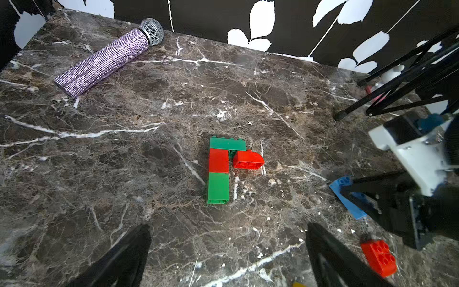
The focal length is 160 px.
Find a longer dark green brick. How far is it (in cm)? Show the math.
Location: (227, 143)
Edge pixels: (209, 142), (245, 145)
Span in the image = sqrt((245 - 209)^2 + (145 - 142)^2) = 36 px
Actual span ≈ 6.3 cm
Depth = focal length * actual span / span in the image = 160 * 6.3 / 36 = 28.0 cm
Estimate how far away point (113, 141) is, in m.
0.269
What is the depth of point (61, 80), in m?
0.261
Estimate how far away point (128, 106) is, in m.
0.305
